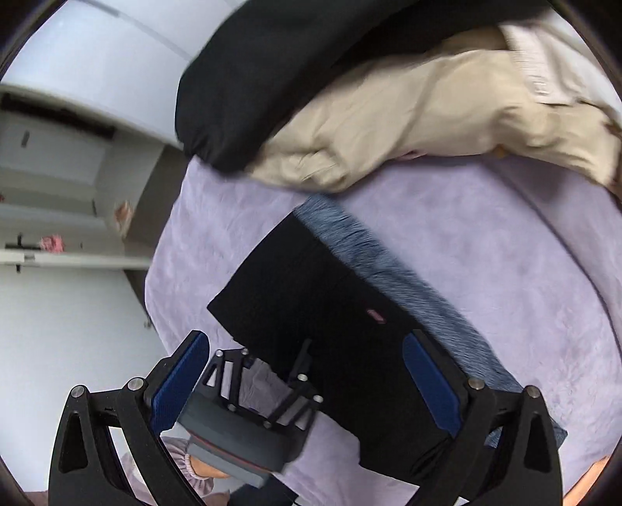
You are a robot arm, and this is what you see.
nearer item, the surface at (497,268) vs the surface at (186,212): surface at (497,268)
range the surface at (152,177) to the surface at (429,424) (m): 2.31
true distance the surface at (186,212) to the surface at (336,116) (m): 0.34
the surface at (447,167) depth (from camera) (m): 0.25
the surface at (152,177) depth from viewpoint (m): 1.69
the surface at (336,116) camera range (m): 0.21
